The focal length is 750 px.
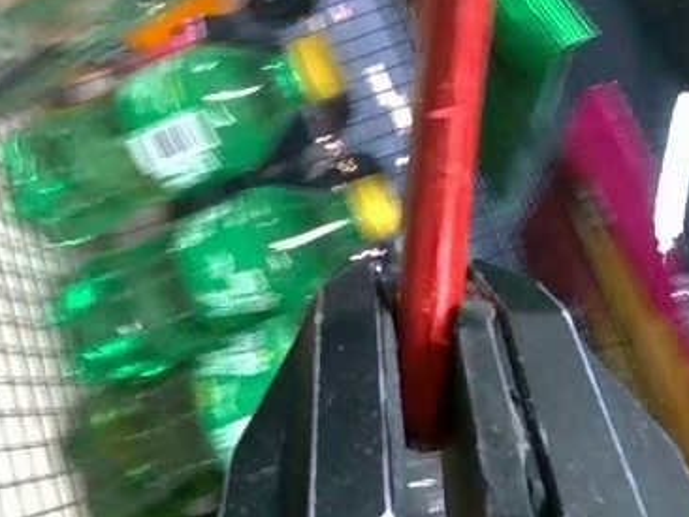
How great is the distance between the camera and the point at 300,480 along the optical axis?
0.063 m

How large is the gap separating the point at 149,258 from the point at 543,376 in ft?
0.901

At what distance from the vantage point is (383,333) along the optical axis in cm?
7.8

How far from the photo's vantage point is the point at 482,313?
0.258 feet

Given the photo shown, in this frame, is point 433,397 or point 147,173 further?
point 147,173

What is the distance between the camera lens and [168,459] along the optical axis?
0.284 metres

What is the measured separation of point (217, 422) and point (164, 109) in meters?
0.130

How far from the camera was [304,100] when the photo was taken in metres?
0.329

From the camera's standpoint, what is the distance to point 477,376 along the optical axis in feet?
0.235

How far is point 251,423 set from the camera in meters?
0.069

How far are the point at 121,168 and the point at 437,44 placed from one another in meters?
0.257

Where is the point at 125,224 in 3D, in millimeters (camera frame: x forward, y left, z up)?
(322, 95, 15)

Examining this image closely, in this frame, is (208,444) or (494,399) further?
(208,444)

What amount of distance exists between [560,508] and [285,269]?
255 millimetres

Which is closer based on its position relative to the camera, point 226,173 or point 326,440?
point 326,440

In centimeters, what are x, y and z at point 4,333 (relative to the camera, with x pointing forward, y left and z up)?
(28.6, 13.1, -2.9)

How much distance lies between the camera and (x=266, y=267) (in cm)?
31.0

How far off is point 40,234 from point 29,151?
0.039 metres

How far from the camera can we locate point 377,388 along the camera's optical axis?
70mm

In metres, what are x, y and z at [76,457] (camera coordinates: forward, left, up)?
(0.302, 0.108, -0.080)
